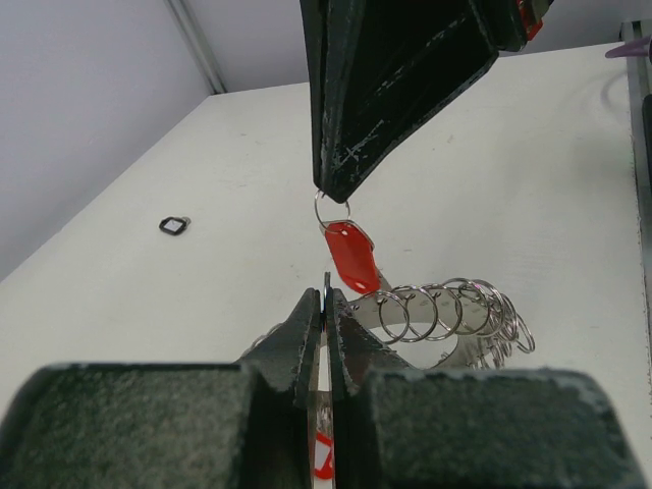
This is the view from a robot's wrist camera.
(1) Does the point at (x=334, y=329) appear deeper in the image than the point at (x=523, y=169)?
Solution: no
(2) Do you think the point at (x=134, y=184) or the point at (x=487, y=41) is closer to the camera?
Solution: The point at (x=487, y=41), I think.
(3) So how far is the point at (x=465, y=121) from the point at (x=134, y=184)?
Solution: They're about 48.9 cm apart.
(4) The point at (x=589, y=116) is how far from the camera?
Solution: About 40.7 cm.
